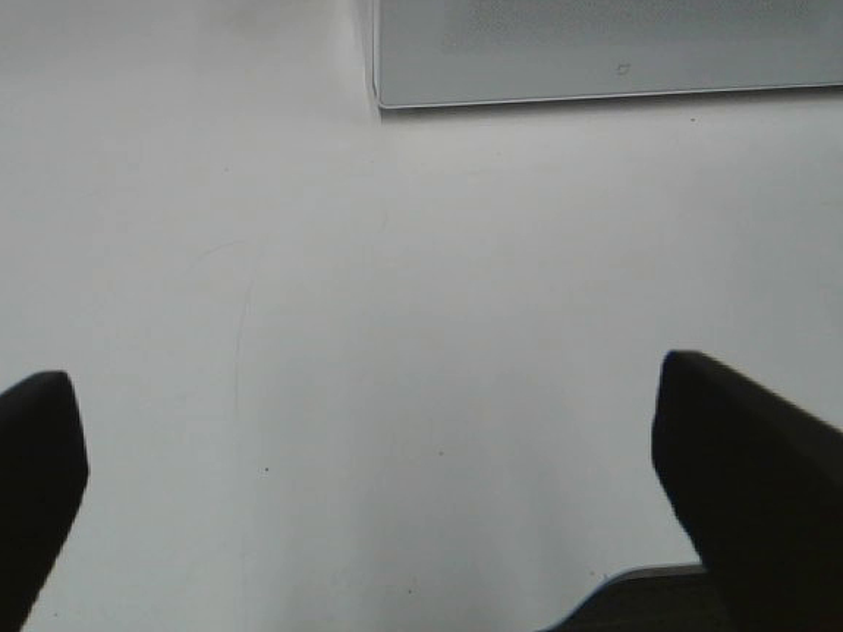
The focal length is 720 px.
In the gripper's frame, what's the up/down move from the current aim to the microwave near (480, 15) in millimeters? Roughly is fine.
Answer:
46 mm up
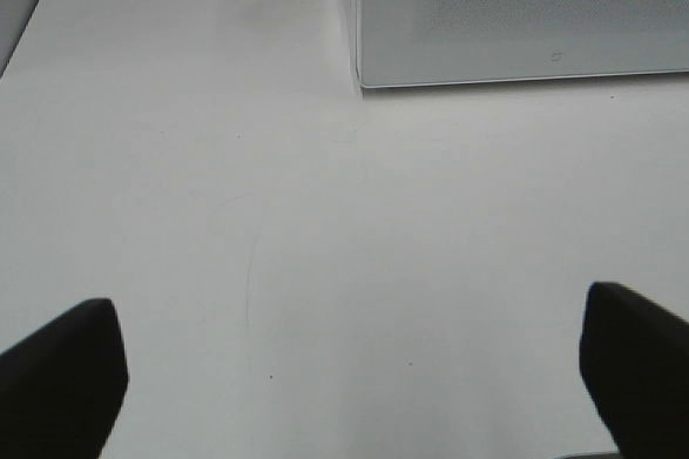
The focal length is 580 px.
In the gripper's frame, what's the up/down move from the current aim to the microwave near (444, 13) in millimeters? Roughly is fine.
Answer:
46 mm up
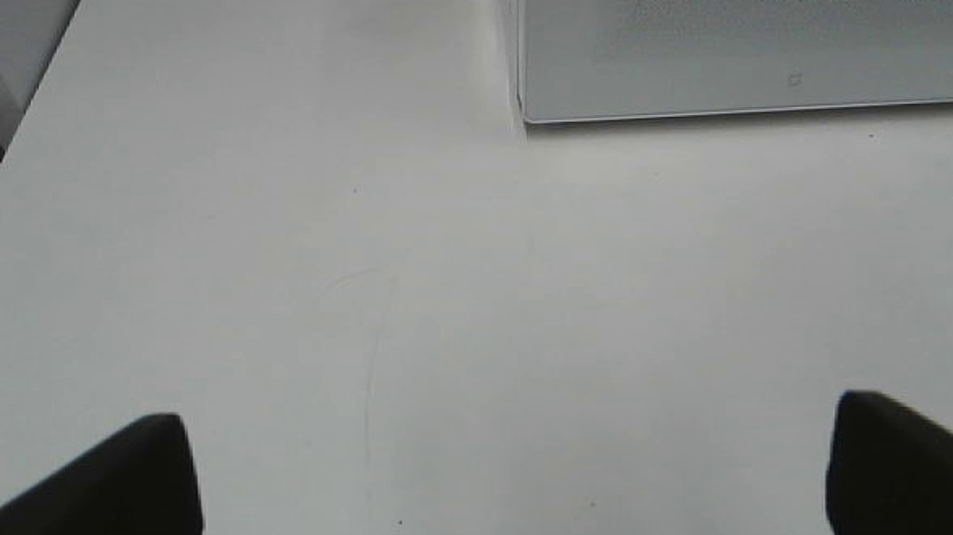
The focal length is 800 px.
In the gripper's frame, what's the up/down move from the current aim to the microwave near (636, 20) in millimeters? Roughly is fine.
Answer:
46 mm up
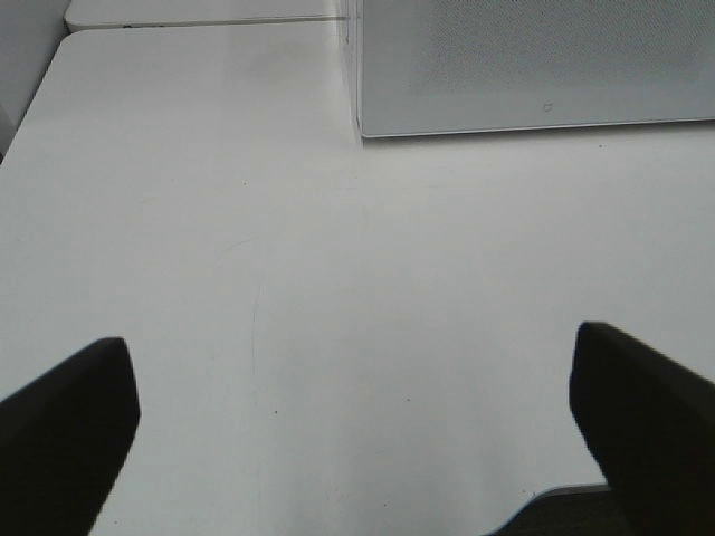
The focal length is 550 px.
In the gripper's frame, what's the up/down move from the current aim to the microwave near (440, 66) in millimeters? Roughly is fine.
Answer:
46 mm up
